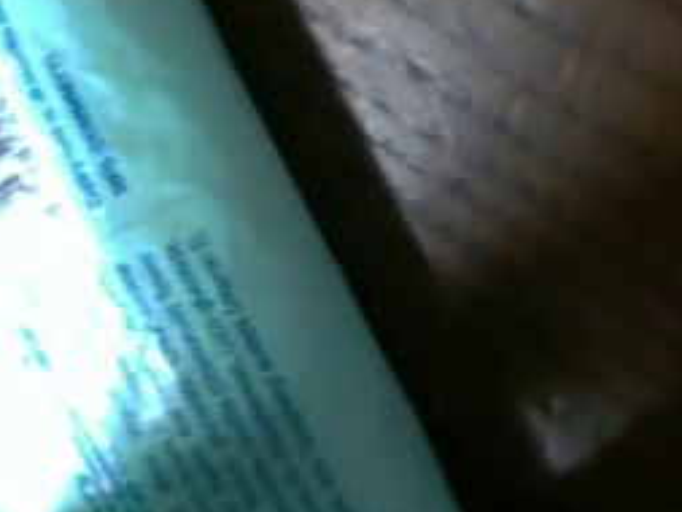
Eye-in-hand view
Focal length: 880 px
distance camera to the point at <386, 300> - 8.8 cm.
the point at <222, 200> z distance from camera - 7.0 cm.
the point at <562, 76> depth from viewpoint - 7.3 cm.
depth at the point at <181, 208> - 6.9 cm.
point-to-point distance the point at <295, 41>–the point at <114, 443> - 4.0 cm.
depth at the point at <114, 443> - 7.4 cm.
